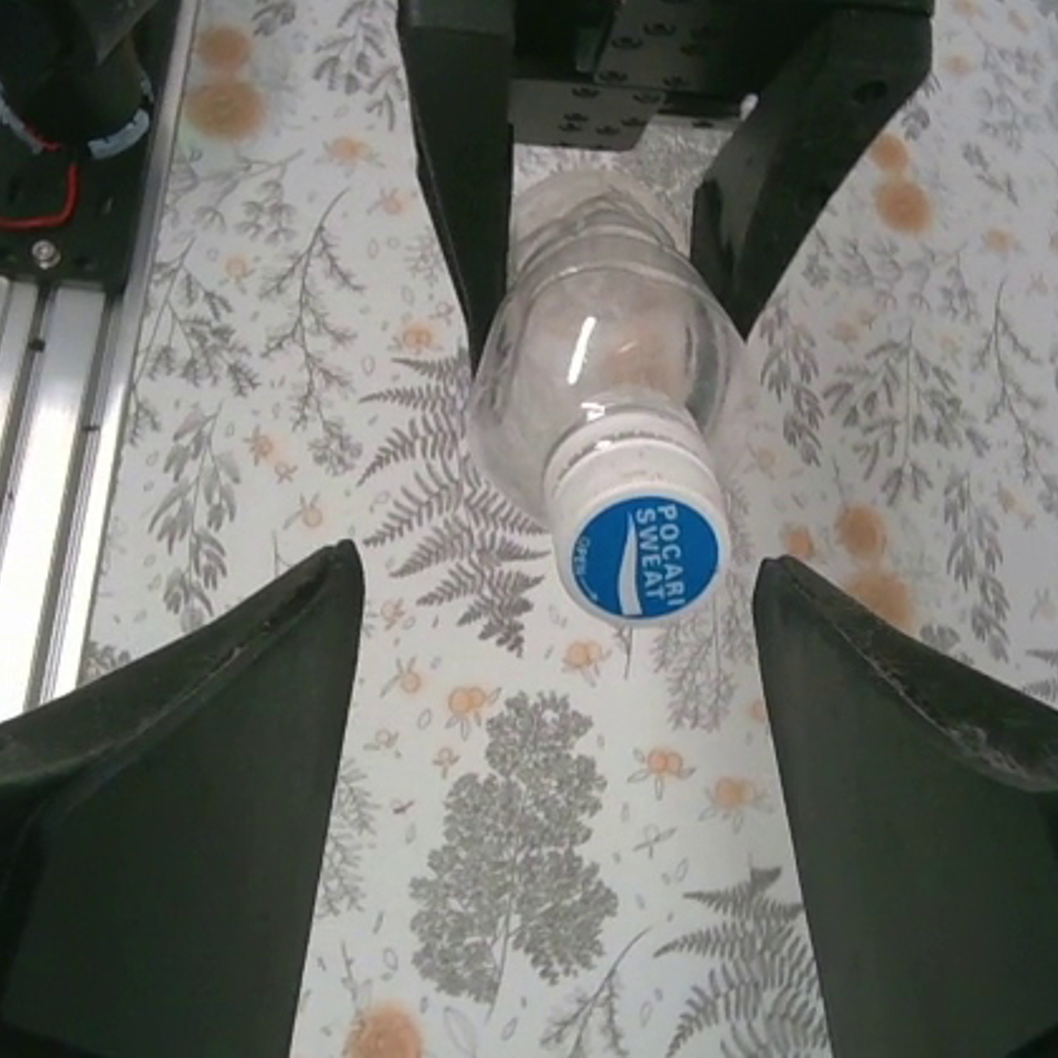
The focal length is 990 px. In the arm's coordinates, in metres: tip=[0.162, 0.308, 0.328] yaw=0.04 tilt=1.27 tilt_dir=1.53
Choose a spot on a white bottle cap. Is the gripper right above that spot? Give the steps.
White bottle cap: pixel (633, 492)
Spot straight below the gripper: (382, 761)
Gap right in the picture ≈ 0.014 m
Gap up in the picture ≈ 0.015 m
Picture right, in the arm's axes = (cos(yaw), sin(yaw)) = (cos(0.04), sin(0.04)) = (0.999, 0.040)
Picture up, in the arm's axes = (-sin(yaw), cos(yaw)) = (-0.040, 0.999)
Move = gap right × picture right + gap up × picture up = 0.014 × (0.999, 0.040) + 0.015 × (-0.040, 0.999) = (0.013, 0.016) m
Goal = tip + move = (0.162, 0.308) + (0.013, 0.016) = (0.175, 0.324) m
Length of the move = √(0.013² + 0.016²) = 0.021 m
Lined up (within 0.02 m)? 0.021 ≥ 0.02, so no
